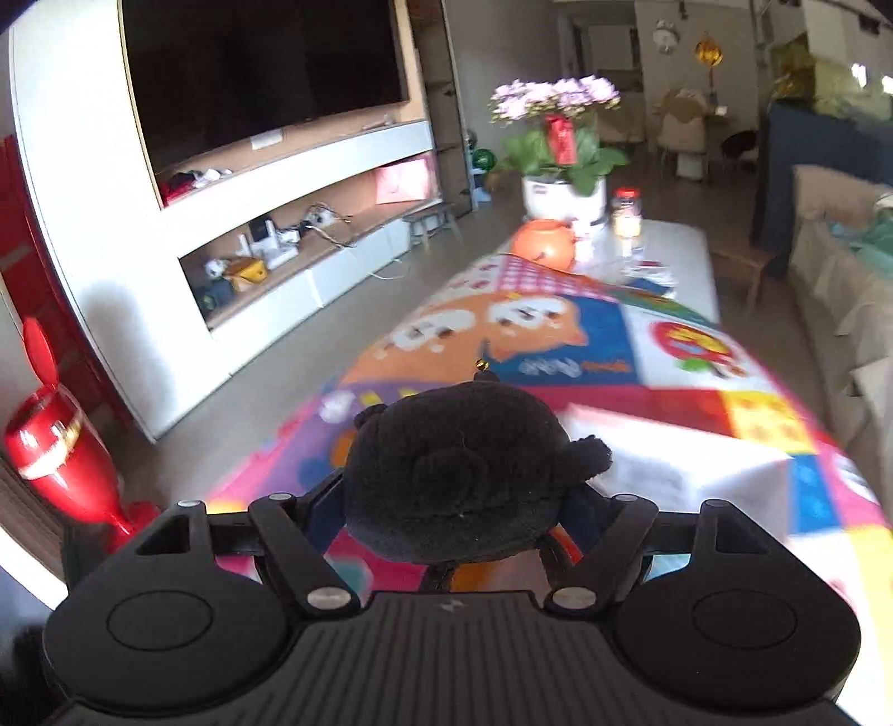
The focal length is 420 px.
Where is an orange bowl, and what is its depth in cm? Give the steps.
Location: (544, 242)
Opposite edges: (514, 234), (576, 249)
Size in the image = √((576 − 514)² + (249 − 234)²) = 64 px
Actual size ≈ 14.2 cm
Depth = focal length × actual size ÷ size in the image = 420 × 14.2 ÷ 64 = 93.2 cm
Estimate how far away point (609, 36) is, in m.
3.70
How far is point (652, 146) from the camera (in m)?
3.11
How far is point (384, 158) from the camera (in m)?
2.04
